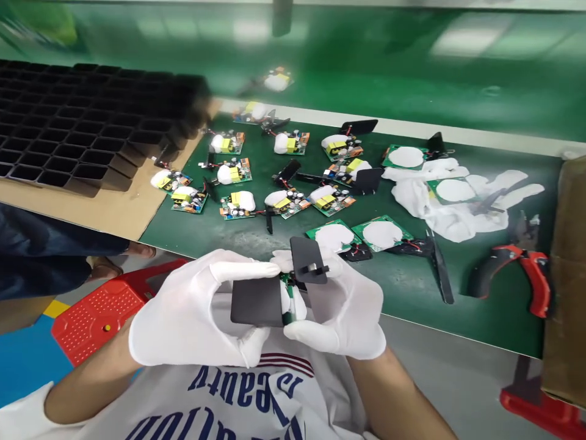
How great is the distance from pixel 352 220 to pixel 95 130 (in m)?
0.445

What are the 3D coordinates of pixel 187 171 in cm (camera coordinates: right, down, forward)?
(-18.0, -11.1, 31.7)

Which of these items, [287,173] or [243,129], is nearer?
[287,173]

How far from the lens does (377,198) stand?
339 millimetres

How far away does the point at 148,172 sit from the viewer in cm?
30.5

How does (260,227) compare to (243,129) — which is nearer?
(260,227)

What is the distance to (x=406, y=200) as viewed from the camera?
327 millimetres

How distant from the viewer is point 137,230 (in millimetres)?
276

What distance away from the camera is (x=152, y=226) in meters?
0.283

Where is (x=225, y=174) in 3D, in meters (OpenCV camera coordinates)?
(-0.104, -0.093, 0.298)

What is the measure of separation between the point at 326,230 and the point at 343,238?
0.024 m

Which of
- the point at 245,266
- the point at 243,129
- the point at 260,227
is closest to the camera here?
the point at 245,266

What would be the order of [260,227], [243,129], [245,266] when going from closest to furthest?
1. [245,266]
2. [260,227]
3. [243,129]

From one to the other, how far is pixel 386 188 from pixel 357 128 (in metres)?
0.147

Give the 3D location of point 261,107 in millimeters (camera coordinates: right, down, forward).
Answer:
(-55, -259, 346)

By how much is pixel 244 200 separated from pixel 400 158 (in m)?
0.237

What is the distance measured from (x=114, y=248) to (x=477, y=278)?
0.978 metres

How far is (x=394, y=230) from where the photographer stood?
0.955ft

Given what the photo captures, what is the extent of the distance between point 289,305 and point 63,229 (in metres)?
0.717

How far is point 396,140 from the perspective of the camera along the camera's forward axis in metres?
0.374

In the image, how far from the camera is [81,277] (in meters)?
0.646

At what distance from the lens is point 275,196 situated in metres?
0.297

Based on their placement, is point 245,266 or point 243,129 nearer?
point 245,266
